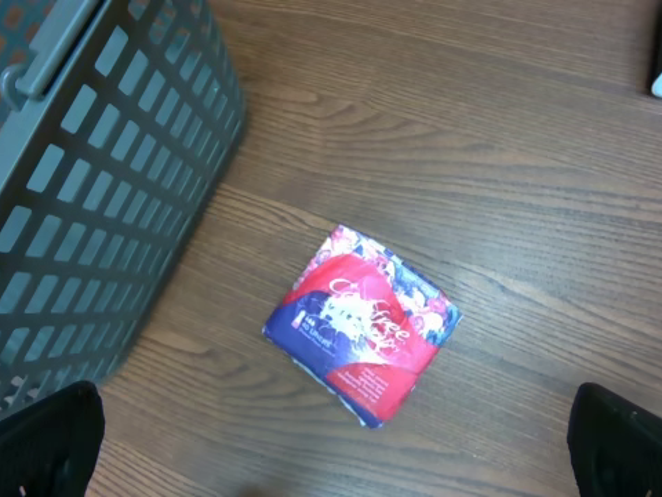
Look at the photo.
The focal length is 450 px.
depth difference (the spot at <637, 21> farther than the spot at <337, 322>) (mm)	65
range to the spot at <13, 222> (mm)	232
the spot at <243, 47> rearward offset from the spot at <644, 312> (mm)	102
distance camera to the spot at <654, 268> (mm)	400
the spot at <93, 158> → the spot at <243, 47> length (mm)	290
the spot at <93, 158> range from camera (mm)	265
